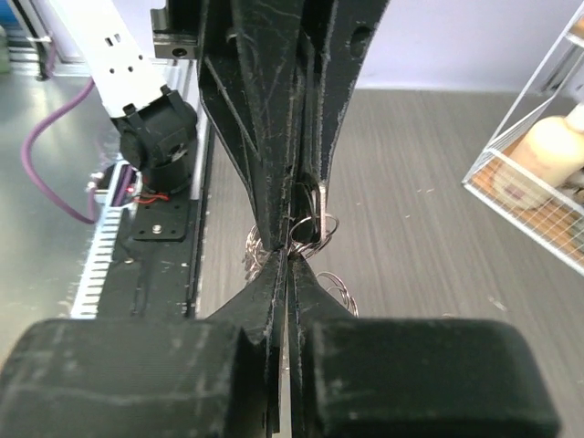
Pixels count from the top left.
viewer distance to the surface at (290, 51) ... 106 millimetres
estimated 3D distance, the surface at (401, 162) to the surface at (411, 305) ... 240 millimetres
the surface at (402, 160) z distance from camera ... 576 millimetres
